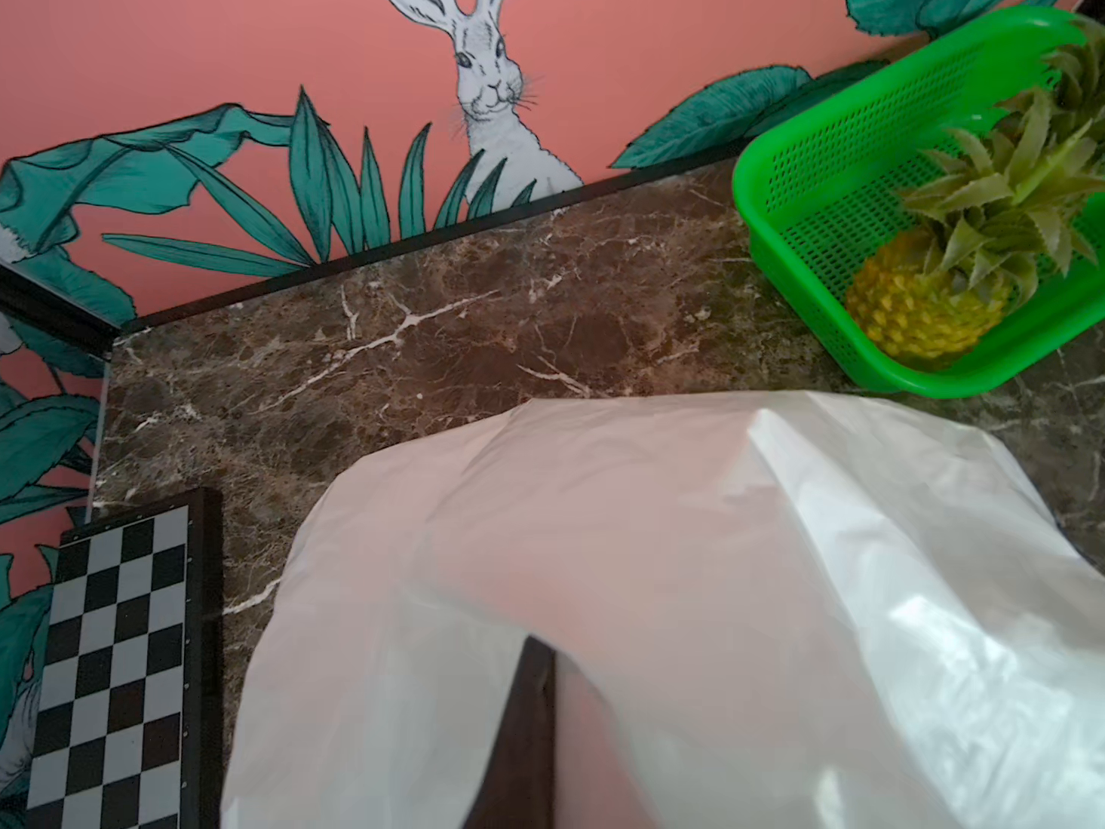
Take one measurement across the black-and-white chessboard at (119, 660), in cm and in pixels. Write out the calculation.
Actual span ~ 14.8 cm
Edges: (45, 660), (216, 660)
Span in pixels = 216 - 45 = 171 px
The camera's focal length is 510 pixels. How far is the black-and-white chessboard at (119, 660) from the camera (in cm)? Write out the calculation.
Depth = focal length * actual span / span in pixels = 510 * 14.8 / 171 = 44.1 cm
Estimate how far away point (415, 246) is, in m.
0.597
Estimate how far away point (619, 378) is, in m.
0.500
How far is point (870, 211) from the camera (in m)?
0.532
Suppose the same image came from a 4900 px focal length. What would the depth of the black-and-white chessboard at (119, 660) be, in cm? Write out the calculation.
Depth = focal length * actual span / span in pixels = 4900 * 14.8 / 171 = 424.1 cm
